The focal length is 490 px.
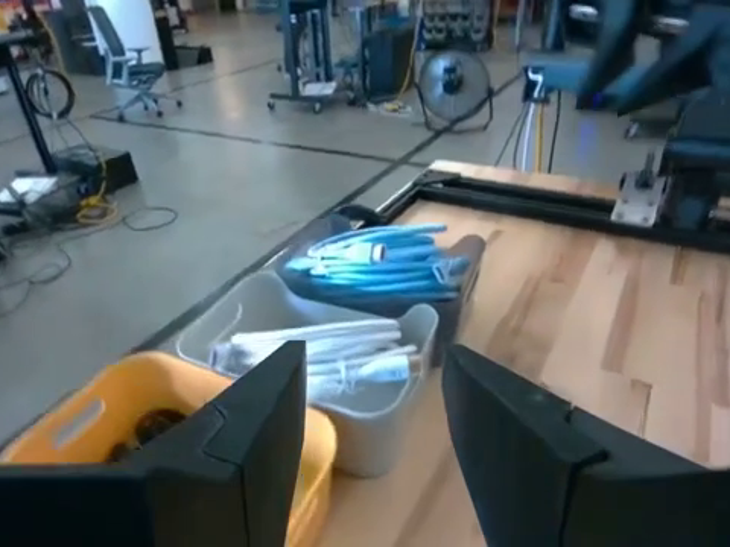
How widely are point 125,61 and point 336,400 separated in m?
6.261

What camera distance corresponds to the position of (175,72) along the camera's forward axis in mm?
6220

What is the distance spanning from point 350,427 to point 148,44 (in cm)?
647.4

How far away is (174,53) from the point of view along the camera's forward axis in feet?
19.945

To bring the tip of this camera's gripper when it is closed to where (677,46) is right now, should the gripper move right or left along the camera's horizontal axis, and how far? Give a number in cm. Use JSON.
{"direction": "right", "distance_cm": 20.8}

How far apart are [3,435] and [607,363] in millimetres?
2009

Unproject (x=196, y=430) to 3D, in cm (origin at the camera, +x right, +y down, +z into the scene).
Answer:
(-2.3, 2.2, 6.5)

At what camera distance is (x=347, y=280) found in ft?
1.602

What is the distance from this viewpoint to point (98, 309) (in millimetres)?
2379

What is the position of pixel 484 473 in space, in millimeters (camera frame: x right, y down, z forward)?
(20, 34, 85)

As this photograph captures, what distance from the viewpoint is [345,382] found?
35.6 centimetres

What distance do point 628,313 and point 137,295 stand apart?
2415 mm

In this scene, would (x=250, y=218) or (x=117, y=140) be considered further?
(x=117, y=140)

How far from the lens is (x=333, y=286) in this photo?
49.0 centimetres

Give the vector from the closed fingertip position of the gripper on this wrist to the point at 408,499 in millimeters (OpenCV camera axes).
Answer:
(30, 150, 261)

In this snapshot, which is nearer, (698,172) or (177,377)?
(177,377)

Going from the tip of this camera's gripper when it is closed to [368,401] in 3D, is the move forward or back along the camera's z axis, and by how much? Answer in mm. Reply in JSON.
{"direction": "forward", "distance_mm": 256}

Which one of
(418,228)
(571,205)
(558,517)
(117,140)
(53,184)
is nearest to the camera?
(558,517)

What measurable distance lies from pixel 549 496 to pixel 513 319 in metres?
0.503

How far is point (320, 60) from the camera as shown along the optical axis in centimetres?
471.6

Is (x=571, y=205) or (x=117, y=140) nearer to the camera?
(x=571, y=205)

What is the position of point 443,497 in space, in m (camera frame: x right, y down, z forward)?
(0.058, 0.168, 0.371)

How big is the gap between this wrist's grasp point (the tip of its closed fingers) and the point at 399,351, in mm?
274

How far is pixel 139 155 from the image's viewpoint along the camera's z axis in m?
4.296

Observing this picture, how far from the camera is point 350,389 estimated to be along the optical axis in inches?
14.05

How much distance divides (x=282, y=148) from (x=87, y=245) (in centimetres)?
188.0

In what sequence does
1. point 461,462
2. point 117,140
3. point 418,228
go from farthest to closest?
point 117,140, point 418,228, point 461,462
